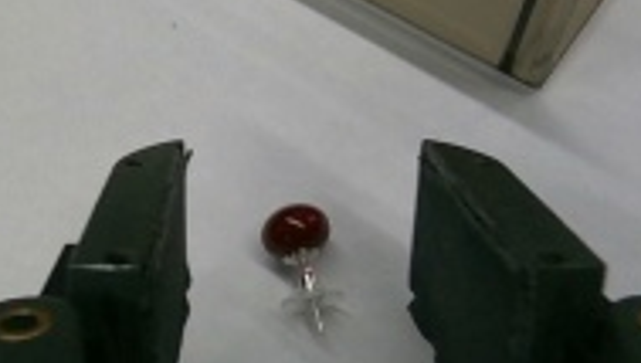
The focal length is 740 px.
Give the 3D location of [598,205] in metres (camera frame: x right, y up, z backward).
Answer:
(0.046, -0.004, -0.131)

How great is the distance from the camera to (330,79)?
142 mm

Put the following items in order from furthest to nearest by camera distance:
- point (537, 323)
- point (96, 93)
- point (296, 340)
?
point (96, 93)
point (296, 340)
point (537, 323)

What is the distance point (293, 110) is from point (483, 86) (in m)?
0.036

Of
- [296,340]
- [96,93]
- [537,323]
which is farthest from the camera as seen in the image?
[96,93]

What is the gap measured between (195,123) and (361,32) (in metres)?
0.038

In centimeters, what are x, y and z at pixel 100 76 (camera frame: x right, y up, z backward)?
(-4.4, 2.1, -14.4)

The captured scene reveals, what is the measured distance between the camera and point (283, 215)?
0.119 metres

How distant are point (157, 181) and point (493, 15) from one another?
0.071 meters

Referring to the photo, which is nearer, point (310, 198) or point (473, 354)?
point (473, 354)

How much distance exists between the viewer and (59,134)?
0.451 feet

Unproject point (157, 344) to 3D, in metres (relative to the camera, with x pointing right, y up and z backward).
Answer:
(-0.016, -0.016, -0.072)

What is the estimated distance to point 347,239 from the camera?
12.8 centimetres

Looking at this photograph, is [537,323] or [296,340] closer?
[537,323]

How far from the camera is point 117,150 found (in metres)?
0.136

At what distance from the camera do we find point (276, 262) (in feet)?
0.414

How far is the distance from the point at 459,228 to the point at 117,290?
3.7 centimetres

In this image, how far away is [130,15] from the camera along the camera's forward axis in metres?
0.150

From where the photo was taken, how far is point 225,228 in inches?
5.08

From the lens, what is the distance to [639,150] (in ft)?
0.444

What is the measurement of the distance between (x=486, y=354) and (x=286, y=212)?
0.048 m

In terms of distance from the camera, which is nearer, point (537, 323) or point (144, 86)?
point (537, 323)

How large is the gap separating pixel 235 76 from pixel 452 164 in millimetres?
65
